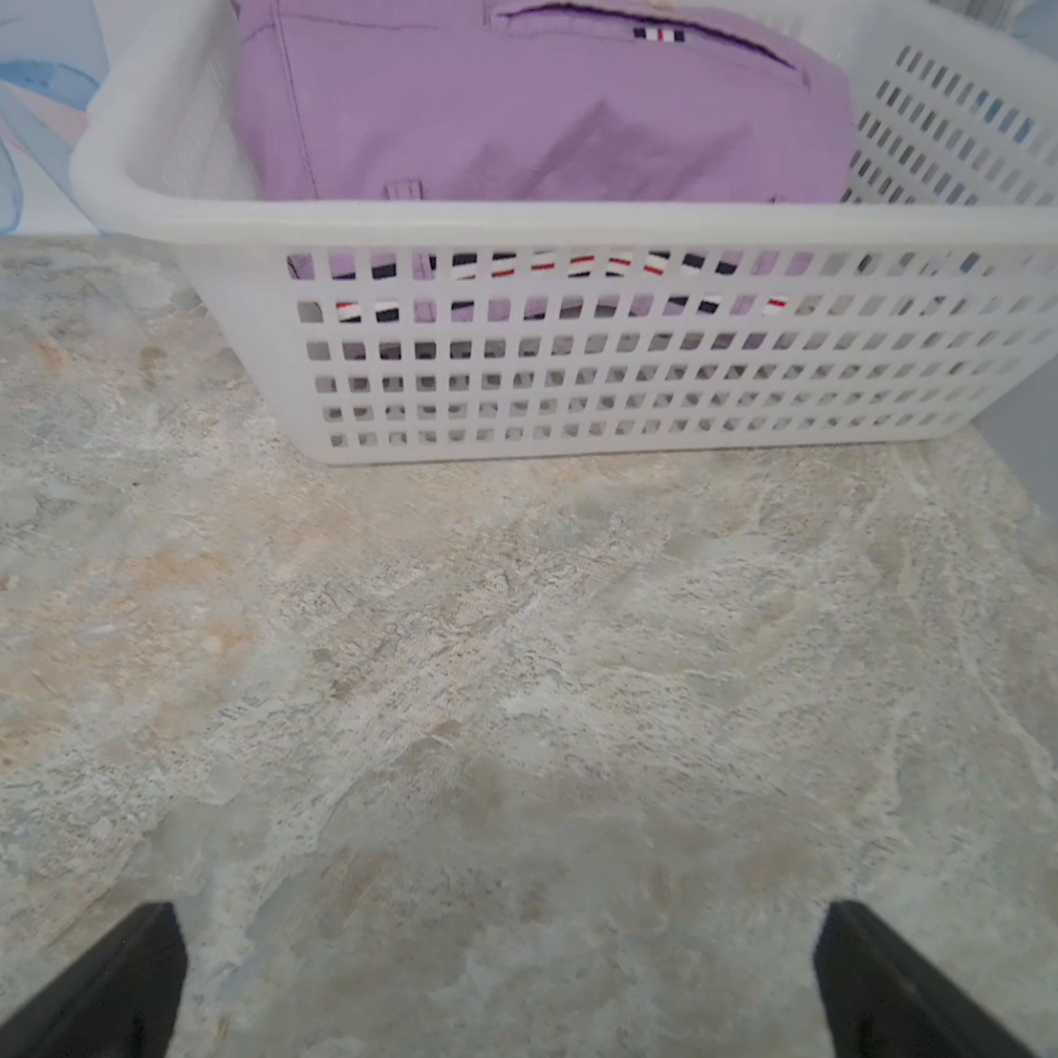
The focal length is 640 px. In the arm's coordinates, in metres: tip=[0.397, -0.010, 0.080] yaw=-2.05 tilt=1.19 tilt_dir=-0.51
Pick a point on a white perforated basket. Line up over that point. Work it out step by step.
White perforated basket: pixel (522, 329)
Going straight down, the gripper lands at: (499, 1020)
Gap right in the image ≈ 0.001 m
Gap up in the image ≈ 0.155 m
Image right, in the arm's axes = (cos(yaw), sin(yaw)) = (cos(-2.05), sin(-2.05)) = (-0.461, -0.887)
Image up, in the arm's axes = (-sin(yaw), cos(yaw)) = (0.887, -0.461)
Move = gap right × image right + gap up × image up = 0.001 × (-0.461, -0.887) + 0.155 × (0.887, -0.461) = (0.137, -0.072) m
New position = tip + move = (0.397, -0.010) + (0.137, -0.072) = (0.534, -0.082) m
Length of the move = √(0.137² + (-0.072)²) = 0.155 m
Already lined up (within 0.02 m)? 0.155 ≥ 0.02, so no
